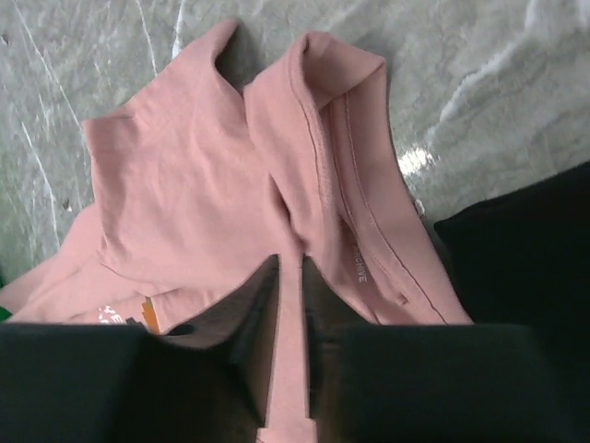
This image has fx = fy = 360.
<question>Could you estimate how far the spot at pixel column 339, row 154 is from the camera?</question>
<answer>17.6 centimetres</answer>
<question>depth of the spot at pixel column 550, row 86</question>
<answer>12.8 centimetres</answer>
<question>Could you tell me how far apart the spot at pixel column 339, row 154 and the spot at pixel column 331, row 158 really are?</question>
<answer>0.8 centimetres</answer>
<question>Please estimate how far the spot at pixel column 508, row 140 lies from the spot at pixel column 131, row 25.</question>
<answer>26.3 centimetres</answer>
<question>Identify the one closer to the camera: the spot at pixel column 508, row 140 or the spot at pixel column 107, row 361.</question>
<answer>the spot at pixel column 107, row 361</answer>
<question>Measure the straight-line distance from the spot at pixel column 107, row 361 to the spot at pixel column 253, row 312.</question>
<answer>6.1 centimetres</answer>
